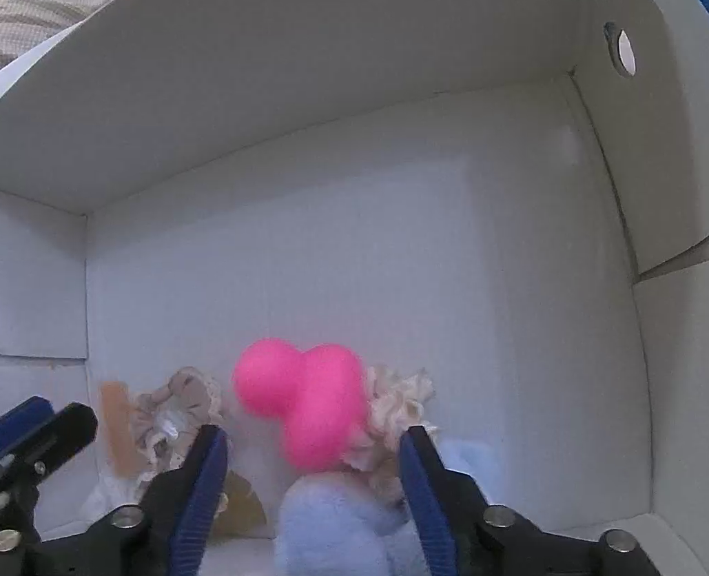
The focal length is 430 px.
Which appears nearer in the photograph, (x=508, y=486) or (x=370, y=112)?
(x=508, y=486)

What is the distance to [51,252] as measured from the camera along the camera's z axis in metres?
0.229

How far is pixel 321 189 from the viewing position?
208 mm

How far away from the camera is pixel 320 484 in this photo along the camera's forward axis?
130 millimetres

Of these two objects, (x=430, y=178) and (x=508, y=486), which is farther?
(x=430, y=178)

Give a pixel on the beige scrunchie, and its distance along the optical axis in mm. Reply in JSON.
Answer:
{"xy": [177, 404], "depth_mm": 191}

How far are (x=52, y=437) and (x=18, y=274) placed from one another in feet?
0.456

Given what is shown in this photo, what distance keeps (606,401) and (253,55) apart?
0.208m

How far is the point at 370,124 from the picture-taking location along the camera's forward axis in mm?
205

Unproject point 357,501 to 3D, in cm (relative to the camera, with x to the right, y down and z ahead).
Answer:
(0.2, 6.9, 12.5)

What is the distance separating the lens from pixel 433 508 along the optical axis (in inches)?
3.03

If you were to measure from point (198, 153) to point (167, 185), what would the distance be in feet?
0.115

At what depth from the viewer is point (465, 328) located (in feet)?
0.583

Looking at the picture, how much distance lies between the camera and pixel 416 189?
7.61 inches

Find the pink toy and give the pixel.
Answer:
[308,397]

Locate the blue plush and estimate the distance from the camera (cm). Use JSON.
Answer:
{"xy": [353, 562], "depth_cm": 9.9}

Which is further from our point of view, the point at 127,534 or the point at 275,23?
the point at 275,23

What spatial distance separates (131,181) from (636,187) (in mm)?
274

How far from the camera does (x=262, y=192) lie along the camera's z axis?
0.218m

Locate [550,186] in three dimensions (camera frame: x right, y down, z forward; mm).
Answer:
(89, -47, 174)
